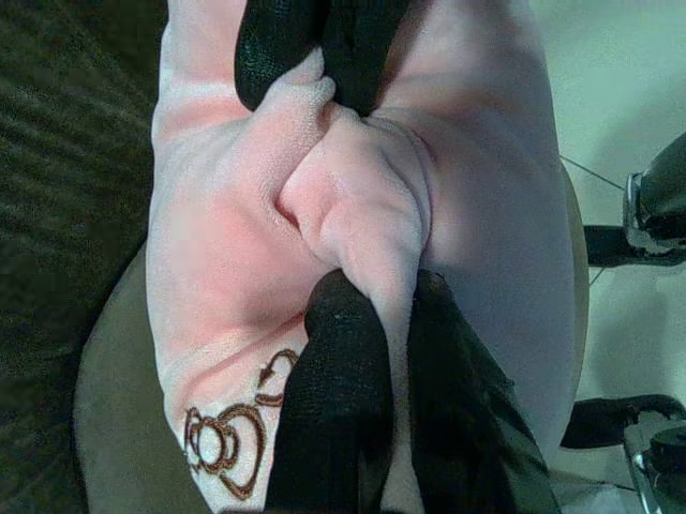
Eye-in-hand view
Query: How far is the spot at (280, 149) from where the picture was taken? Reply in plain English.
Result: Approximately 9.4 cm.
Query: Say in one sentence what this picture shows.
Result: Black gripper fingers are pinching the fabric of a soft pink plush item that looks like a pillow.
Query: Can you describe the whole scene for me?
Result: A soft pink plush item, probably a pillow, fills the middle of the view, with its fabric bunched up between black gripper fingers. It has brown embroidery near the lower left and rests on a rounded surface. Dark material is on the left, and a pale tiled floor with black and shiny metallic parts is on the right.
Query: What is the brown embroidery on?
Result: The pink plush fabric
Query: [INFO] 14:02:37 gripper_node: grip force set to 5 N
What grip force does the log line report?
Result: 5 N
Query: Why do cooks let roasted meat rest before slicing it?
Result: Resting helps the meat keep more of its juices when it is cut.
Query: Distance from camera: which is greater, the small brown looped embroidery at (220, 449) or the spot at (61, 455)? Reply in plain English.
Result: The spot at (61, 455) is the more distant one.
